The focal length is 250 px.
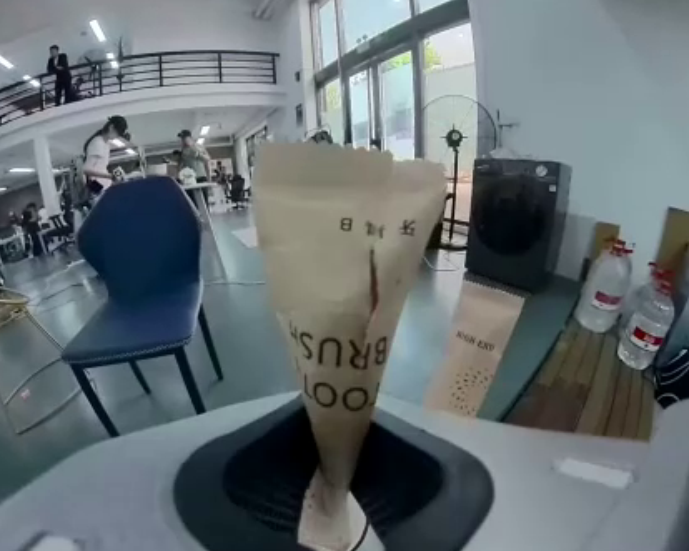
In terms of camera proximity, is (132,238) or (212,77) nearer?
(132,238)

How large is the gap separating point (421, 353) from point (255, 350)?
0.802 meters

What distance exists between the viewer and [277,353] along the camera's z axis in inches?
44.18

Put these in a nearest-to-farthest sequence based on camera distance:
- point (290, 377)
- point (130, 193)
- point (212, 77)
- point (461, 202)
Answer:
point (130, 193), point (290, 377), point (461, 202), point (212, 77)

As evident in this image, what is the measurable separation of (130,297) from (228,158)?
7108 millimetres

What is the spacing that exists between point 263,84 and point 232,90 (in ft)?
2.423

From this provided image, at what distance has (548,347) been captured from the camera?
1.123 m

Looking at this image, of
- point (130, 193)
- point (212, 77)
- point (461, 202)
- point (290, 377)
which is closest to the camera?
point (130, 193)

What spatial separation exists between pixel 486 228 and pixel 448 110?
1841 mm

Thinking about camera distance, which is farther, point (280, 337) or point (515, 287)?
point (515, 287)

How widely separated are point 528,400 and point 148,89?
6.537 meters

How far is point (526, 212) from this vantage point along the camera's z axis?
1412mm

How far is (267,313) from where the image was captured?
1.437 metres

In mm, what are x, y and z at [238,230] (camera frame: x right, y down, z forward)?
(-1559, -669, 3467)

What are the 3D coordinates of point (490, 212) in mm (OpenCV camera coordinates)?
(1026, -435, 1619)

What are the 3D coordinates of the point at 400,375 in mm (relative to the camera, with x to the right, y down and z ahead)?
(250, 440, 1062)

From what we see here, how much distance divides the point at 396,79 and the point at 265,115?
3972 millimetres

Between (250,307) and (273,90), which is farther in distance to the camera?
(273,90)

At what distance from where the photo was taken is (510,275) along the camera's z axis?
5.339ft

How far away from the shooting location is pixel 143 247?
0.715 meters

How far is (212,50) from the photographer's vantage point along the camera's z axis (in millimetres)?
3705

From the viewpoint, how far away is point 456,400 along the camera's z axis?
18.6cm

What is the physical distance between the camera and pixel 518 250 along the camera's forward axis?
152.9 cm
